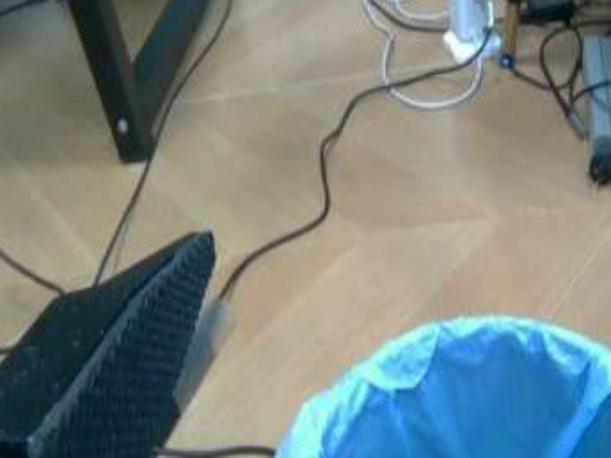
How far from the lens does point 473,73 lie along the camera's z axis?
1090 mm

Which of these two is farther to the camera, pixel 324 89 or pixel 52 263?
pixel 324 89

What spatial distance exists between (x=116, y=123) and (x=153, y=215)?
0.537 feet

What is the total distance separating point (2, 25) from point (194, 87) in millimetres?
775

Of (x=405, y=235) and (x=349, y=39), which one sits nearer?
(x=405, y=235)

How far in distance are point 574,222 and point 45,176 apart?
3.086 feet

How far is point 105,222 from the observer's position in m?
1.017

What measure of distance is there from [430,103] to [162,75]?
21.80 inches

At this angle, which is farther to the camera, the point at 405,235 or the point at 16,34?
the point at 16,34

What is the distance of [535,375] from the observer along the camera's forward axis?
14.27 inches

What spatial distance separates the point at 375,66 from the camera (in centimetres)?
118.3

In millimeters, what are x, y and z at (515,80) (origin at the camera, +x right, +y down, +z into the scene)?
(400, -211, 1047)

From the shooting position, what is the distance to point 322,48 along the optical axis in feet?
4.187

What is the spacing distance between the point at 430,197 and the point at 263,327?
0.981 feet

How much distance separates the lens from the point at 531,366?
360mm

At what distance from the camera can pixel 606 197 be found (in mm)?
796

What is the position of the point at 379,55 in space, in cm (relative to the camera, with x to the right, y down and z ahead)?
(16.1, -27.3, 121.1)

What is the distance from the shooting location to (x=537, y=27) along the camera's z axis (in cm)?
115.7

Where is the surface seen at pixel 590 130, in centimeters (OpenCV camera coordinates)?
(45.7, -11.9, 86.5)

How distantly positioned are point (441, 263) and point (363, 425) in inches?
17.64

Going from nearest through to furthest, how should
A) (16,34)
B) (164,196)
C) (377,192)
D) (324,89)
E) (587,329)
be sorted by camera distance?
(587,329) < (377,192) < (164,196) < (324,89) < (16,34)

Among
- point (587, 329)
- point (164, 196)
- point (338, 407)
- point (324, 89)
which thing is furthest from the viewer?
point (324, 89)

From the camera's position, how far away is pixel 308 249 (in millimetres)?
864
